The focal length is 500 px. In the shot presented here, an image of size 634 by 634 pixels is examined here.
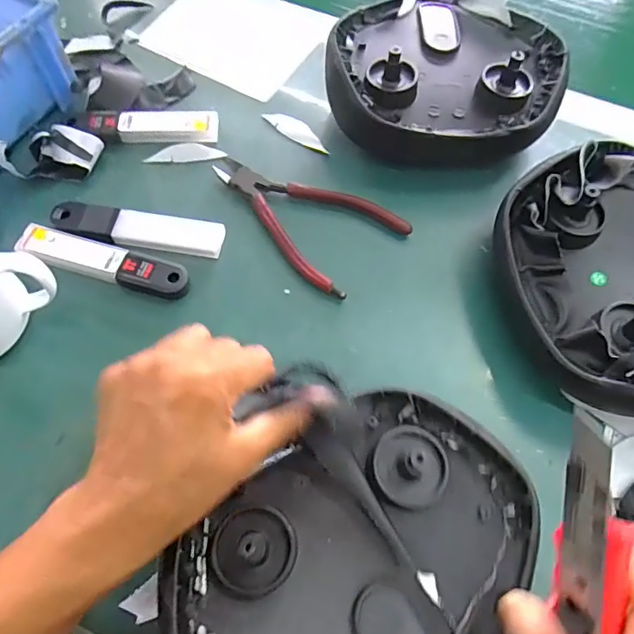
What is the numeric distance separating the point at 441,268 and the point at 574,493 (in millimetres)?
207

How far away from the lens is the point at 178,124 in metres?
0.424

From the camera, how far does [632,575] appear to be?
200 mm

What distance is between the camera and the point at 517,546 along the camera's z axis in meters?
0.245

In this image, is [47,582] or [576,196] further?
[576,196]

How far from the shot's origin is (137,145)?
1.398 ft

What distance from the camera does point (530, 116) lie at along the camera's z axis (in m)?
0.391

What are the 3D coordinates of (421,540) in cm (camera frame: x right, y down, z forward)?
(5.3, 11.3, 25.6)

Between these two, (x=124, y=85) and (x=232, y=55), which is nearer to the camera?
(x=124, y=85)

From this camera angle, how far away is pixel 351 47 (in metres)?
0.408

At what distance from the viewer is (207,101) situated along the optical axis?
0.456 m

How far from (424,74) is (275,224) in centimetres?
17.7

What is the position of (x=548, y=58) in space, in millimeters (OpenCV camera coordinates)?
(187, -209, 406)

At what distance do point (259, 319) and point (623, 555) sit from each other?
248 mm

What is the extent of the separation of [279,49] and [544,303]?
0.435 m

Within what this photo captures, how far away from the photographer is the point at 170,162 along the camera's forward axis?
419 millimetres

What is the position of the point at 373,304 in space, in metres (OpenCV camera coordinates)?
(0.041, -0.009, 0.370)

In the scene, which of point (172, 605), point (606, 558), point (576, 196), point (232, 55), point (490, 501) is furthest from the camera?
point (232, 55)

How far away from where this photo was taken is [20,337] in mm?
346

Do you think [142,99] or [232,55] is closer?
[142,99]

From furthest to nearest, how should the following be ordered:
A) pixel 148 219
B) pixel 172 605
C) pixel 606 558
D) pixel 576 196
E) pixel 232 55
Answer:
pixel 232 55 → pixel 148 219 → pixel 576 196 → pixel 172 605 → pixel 606 558

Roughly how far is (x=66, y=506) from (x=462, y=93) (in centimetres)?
39.4

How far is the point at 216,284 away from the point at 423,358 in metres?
0.160
